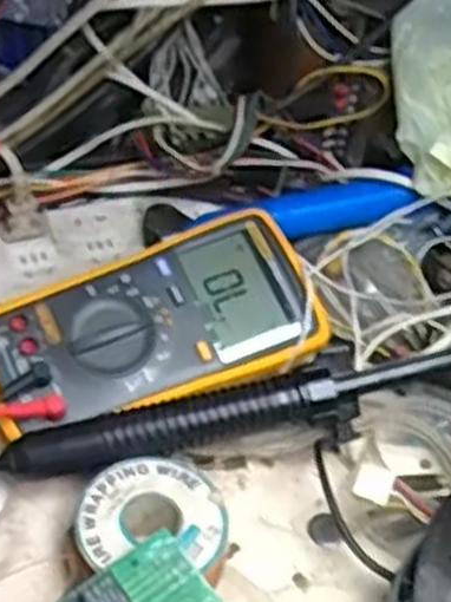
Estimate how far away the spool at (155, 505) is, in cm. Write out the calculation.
Opposite edges: (73, 519), (228, 519)
True size ≈ 7.2 cm
Size in pixels = 228 - 73 = 155 px
Focal length ≈ 950 px
Distance = focal length × true size / size in pixels = 950 × 7.2 / 155 = 44.1 cm
